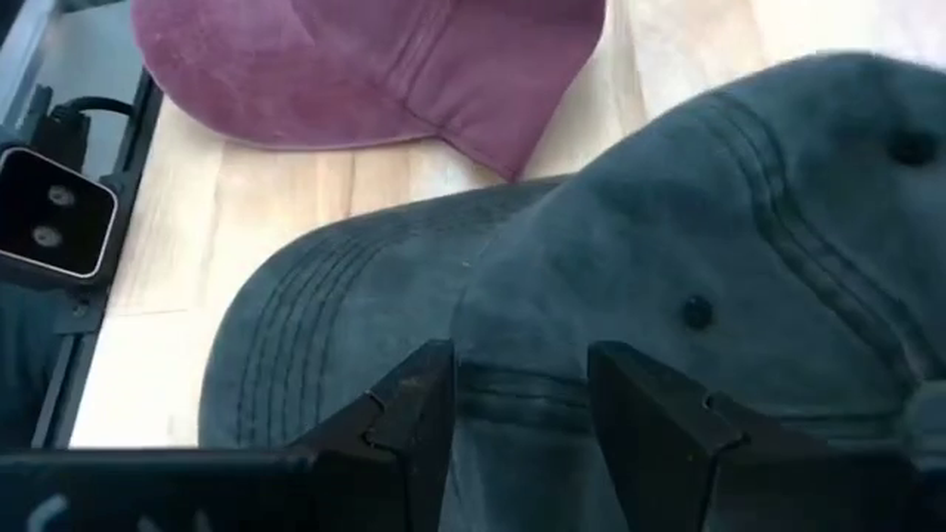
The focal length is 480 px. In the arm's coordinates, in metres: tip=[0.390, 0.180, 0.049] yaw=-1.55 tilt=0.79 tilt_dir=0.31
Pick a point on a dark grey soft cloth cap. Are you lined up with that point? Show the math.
Dark grey soft cloth cap: pixel (760, 212)
Where the gripper would land if it went straight down: (525, 357)
Offset right in the image ≈ 0.059 m
Offset up in the image ≈ 0.034 m
Image right, in the arm's axes = (cos(yaw), sin(yaw)) = (cos(-1.55), sin(-1.55)) = (0.021, -1.000)
Image up, in the arm's axes = (-sin(yaw), cos(yaw)) = (1.000, 0.021)
Move = offset right · image right + offset up · image up = 0.059 · (0.021, -1.000) + 0.034 · (1.000, 0.021) = (0.035, -0.058) m
Target = tip + move = (0.390, 0.180) + (0.035, -0.058) = (0.425, 0.122) m
Distance to move = √(0.035² + (-0.058)²) = 0.068 m
Lined up (within 0.02 m)? 0.068 ≥ 0.02, so no
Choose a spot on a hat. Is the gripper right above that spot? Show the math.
Hat: pixel (303, 74)
Where the gripper would land if it went straight down: (525, 357)
Offset right in the image ≈ -0.083 m
Offset up in the image ≈ 0.114 m
Image right, in the arm's axes = (cos(yaw), sin(yaw)) = (cos(-1.55), sin(-1.55)) = (0.021, -1.000)
Image up, in the arm's axes = (-sin(yaw), cos(yaw)) = (1.000, 0.021)
Move = offset right · image right + offset up · image up = -0.083 · (0.021, -1.000) + 0.114 · (1.000, 0.021) = (0.112, 0.085) m
Target = tip + move = (0.390, 0.180) + (0.112, 0.085) = (0.502, 0.265) m
Distance to move = √(0.112² + 0.085²) = 0.141 m
Lined up (within 0.02 m)? 0.141 ≥ 0.02, so no
